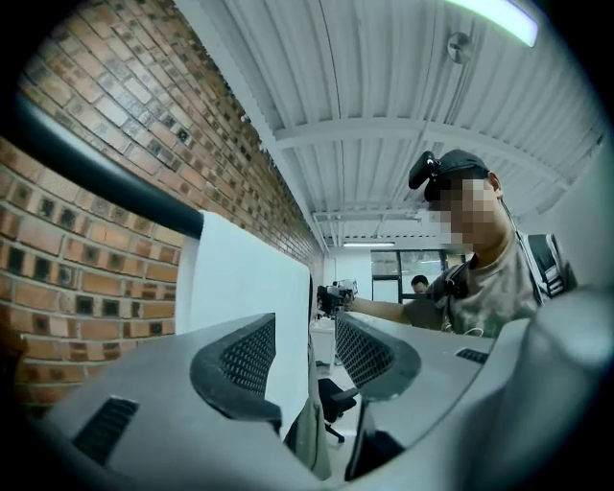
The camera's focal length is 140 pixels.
Euclidean the surface at (281, 138)–the surface at (393, 259) (m) = 4.25
larger camera distance the surface at (396, 227) or the surface at (337, 190) = surface at (396, 227)
the surface at (325, 164) depth (m) = 1.64
the surface at (372, 264) depth estimate (m) = 4.05
the surface at (420, 242) camera depth (m) = 3.74
measured depth of the surface at (393, 259) (m) = 3.94
the surface at (281, 138) distance from lens (m) = 1.16
